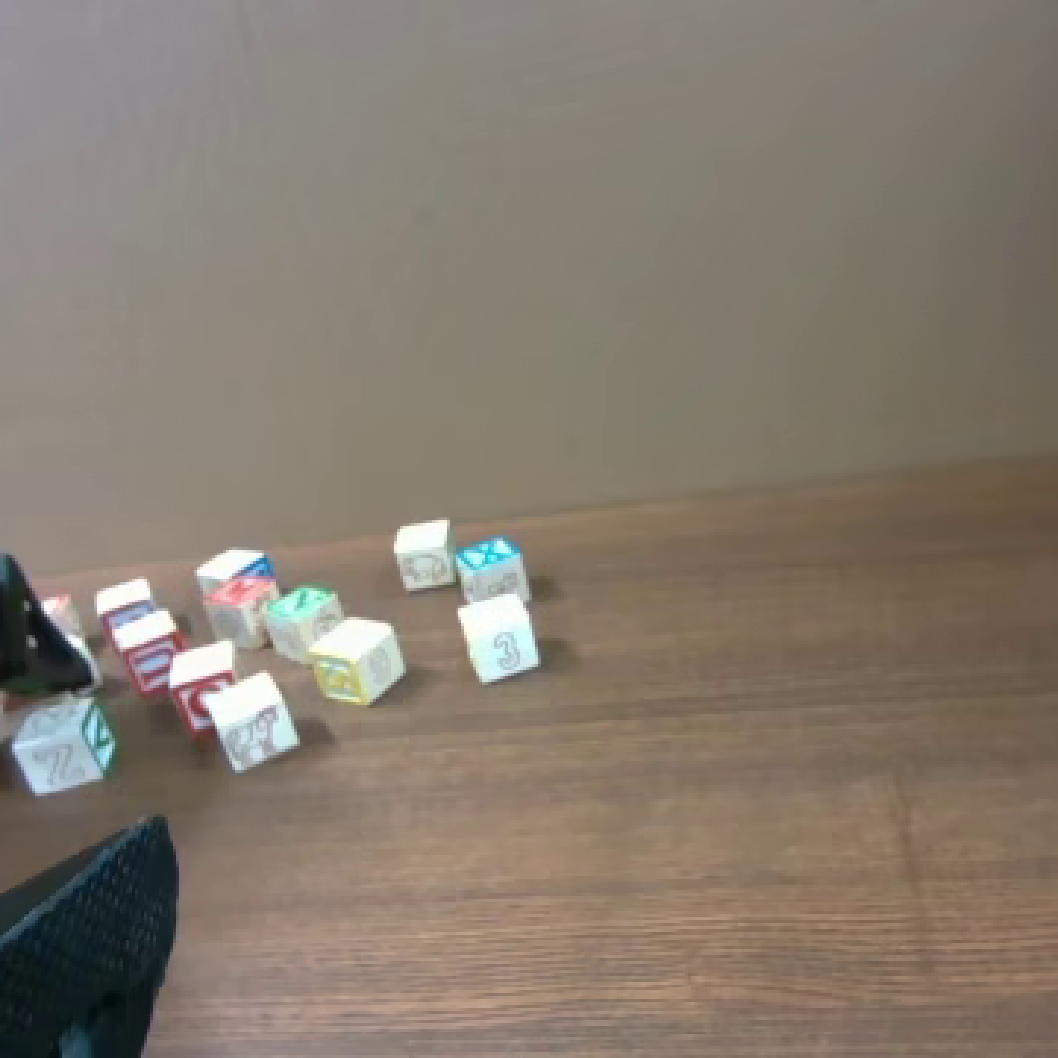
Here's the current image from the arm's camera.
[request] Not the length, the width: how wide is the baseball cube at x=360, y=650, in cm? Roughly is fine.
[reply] Close to 5 cm.
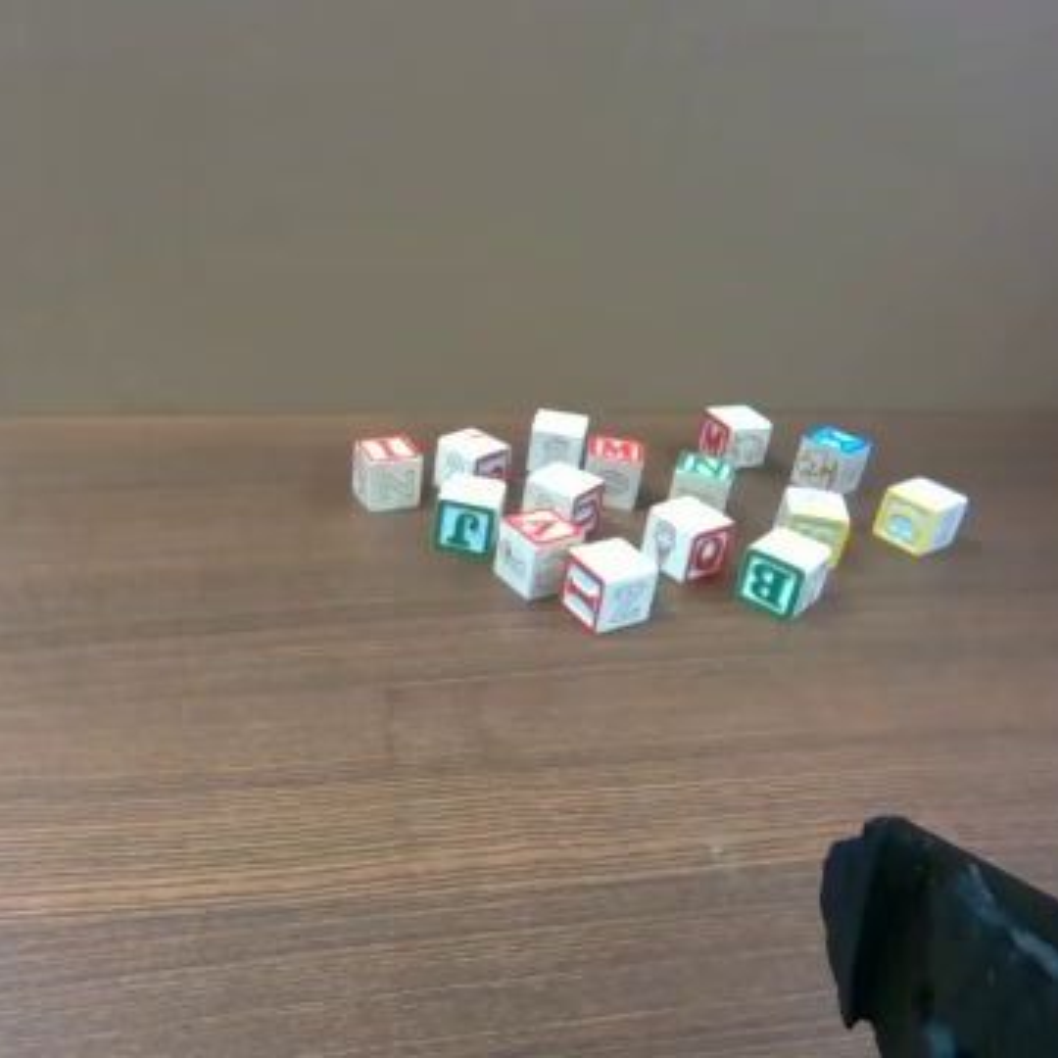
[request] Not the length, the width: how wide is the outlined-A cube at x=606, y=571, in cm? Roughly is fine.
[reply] Close to 4 cm.
